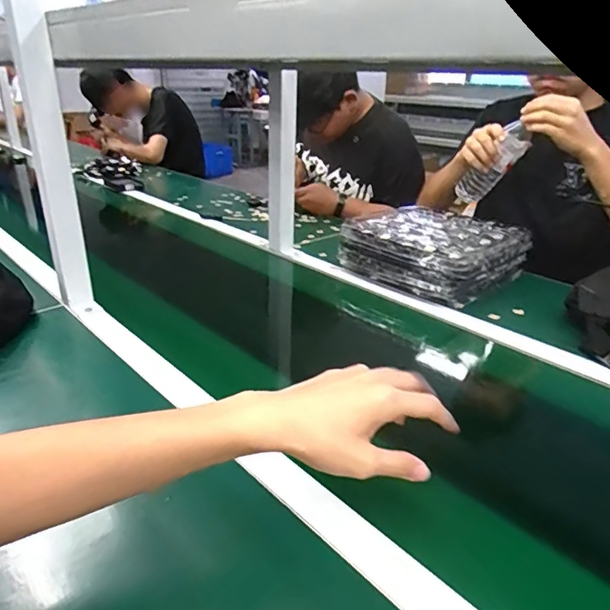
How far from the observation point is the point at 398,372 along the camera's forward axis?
0.43 meters

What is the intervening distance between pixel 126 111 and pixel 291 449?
2353 millimetres

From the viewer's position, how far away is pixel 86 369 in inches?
27.20

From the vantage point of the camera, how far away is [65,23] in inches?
25.28

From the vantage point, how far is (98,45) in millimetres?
672

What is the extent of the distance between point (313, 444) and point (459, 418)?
3.695 feet

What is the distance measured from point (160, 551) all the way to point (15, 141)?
257.9 centimetres

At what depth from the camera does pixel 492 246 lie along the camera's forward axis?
894mm

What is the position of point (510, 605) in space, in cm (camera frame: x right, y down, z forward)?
(17.8, 26.1, 42.6)

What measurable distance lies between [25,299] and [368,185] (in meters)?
0.96

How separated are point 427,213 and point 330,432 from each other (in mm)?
799

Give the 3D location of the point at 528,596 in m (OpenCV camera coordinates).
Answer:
(0.191, 0.248, 0.418)

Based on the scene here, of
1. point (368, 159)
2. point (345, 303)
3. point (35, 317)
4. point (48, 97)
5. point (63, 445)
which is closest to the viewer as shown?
point (63, 445)

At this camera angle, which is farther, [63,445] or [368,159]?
[368,159]

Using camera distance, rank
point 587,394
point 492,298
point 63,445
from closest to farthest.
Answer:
1. point 63,445
2. point 492,298
3. point 587,394

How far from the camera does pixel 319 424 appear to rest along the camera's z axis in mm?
379

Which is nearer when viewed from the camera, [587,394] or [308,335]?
[587,394]

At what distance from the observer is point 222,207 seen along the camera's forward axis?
1.48m

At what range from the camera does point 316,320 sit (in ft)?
4.70

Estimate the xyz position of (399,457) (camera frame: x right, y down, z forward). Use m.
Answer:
(0.079, 0.126, 0.405)

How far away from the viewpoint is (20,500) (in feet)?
1.02

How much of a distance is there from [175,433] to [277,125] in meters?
0.75

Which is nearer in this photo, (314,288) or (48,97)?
(48,97)
